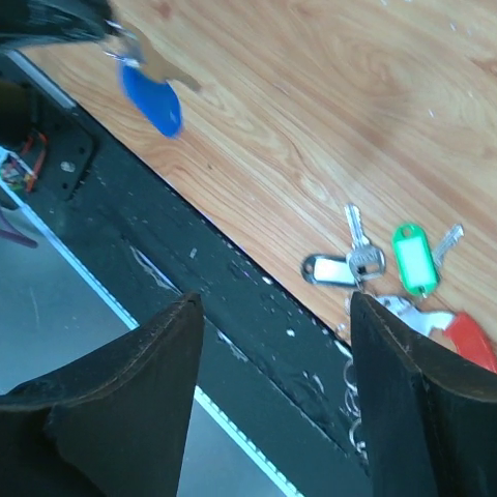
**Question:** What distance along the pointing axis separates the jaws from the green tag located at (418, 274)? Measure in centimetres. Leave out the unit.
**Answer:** 9.2

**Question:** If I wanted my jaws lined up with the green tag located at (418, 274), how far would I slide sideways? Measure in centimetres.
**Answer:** right by 10.0

